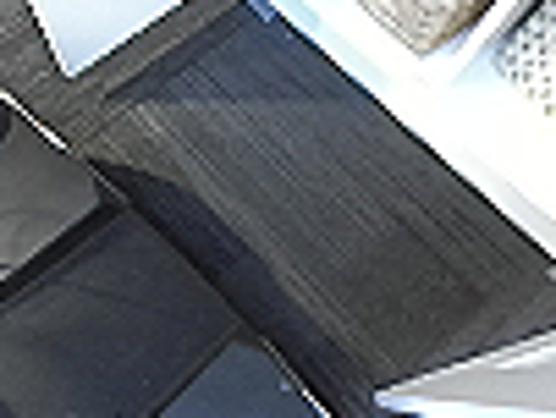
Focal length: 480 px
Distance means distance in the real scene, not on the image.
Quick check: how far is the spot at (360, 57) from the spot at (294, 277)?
About 0.379m apart.
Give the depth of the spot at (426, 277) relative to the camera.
Its depth is about 0.780m.
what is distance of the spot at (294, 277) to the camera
Close to 0.753m.
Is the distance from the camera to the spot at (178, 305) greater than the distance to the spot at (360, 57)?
no
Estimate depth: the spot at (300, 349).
0.722m from the camera.
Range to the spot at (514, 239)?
0.816m.
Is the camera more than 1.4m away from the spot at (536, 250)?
no
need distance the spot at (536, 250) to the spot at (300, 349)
I get 0.399m.
